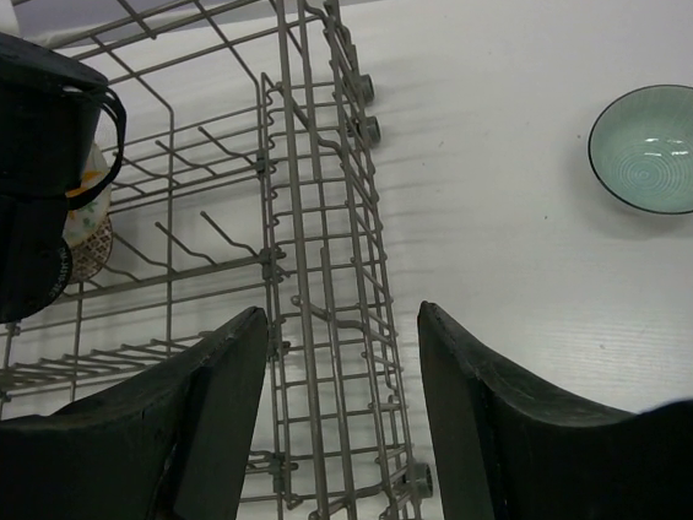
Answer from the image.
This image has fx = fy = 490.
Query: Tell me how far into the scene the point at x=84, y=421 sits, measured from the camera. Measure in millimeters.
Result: 66 mm
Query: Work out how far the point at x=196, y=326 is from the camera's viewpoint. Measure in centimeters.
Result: 47.8 cm
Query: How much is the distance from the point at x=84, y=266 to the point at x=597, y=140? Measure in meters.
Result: 0.502 m
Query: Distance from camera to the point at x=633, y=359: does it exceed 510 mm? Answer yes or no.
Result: no
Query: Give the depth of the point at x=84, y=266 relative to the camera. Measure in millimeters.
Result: 503 mm
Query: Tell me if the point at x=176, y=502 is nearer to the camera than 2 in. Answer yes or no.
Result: no
